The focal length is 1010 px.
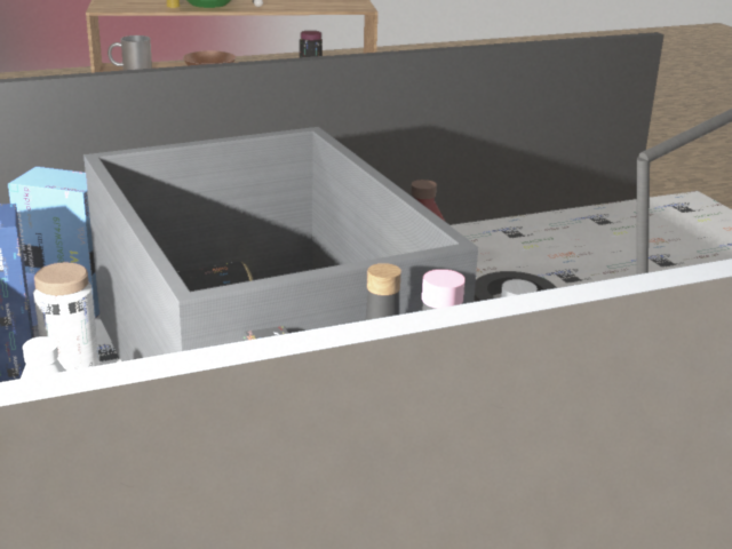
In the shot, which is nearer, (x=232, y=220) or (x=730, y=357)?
(x=730, y=357)

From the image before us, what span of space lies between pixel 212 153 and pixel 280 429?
2.495 ft

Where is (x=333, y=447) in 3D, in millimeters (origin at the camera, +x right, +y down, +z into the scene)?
(-18, 95, 558)

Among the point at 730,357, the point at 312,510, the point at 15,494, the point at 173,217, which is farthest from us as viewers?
the point at 173,217

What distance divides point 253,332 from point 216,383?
0.398 metres

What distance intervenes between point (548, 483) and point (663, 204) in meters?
1.154

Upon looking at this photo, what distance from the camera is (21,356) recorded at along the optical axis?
1.117 m

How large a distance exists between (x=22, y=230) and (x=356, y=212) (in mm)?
418

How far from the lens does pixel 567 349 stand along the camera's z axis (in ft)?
1.947

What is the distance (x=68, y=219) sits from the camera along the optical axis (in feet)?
4.051

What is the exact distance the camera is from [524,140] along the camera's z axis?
178.0 centimetres

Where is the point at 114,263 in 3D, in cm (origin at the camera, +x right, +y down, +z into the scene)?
(-27.9, -1.2, 112.7)

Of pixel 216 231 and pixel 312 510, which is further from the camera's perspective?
pixel 216 231

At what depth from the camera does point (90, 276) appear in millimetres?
1263

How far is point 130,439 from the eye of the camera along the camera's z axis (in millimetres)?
507

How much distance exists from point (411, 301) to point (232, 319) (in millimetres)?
181

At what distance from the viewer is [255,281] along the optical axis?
2.986 feet

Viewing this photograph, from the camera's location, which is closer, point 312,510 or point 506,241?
point 312,510

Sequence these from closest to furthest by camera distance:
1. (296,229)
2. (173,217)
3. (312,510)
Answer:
(312,510), (173,217), (296,229)

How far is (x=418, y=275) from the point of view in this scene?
97.3cm

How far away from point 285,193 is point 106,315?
27.4cm

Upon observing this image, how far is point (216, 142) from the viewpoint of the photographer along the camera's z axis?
4.091ft

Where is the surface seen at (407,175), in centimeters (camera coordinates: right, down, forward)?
(7.1, -16.8, 172.1)
